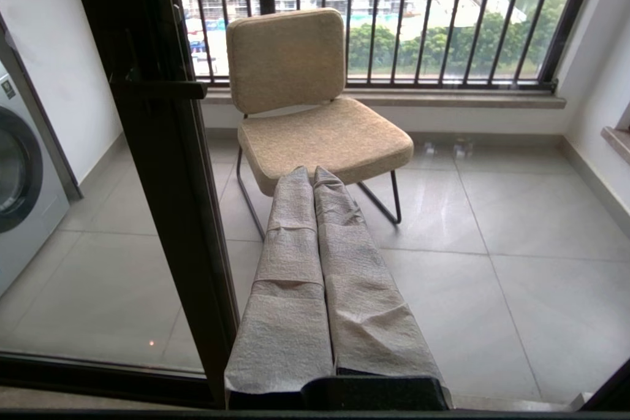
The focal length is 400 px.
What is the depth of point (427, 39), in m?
1.919
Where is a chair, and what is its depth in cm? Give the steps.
Pixel: (313, 114)
Opposite edges: (238, 131), (377, 112)
Apparent size = √((377 - 238)² + (131 - 112)²) = 140 px
True size ≈ 58.7 cm
Depth = focal length × true size / apparent size = 400 × 58.7 / 140 = 167.7 cm
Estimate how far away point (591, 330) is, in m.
1.278
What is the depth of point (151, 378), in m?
1.152
